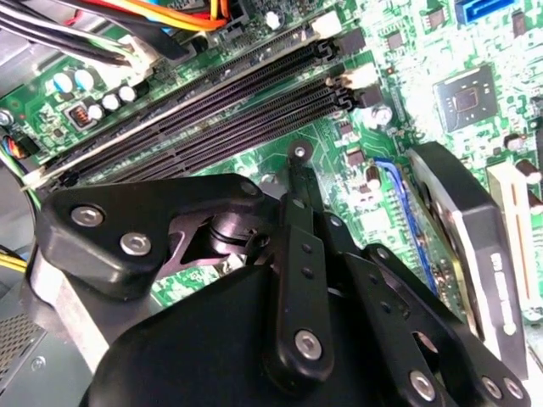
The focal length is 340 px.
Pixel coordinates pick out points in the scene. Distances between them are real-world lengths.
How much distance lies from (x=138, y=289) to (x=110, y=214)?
1.9cm

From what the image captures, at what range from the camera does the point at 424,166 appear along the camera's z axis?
0.110 metres

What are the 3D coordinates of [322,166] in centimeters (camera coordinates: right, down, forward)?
(2.5, -1.7, 15.9)

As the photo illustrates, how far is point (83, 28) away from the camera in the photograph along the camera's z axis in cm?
13.6

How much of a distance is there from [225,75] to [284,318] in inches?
3.55

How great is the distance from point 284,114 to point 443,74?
6.5 cm

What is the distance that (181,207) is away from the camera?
0.093m

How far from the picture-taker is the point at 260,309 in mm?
75

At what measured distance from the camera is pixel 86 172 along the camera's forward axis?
0.540ft

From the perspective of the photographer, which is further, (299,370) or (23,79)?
(23,79)

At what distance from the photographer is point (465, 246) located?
0.092 meters

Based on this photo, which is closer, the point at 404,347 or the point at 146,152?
the point at 404,347

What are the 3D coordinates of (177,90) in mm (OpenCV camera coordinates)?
(-39, -47, 141)

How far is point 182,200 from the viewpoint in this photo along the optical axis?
0.095m

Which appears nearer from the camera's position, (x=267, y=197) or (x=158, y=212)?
(x=158, y=212)

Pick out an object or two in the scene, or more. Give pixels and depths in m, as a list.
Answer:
- black card (463, 229): 0.091 m

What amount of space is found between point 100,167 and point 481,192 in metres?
0.159

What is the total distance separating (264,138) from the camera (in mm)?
150
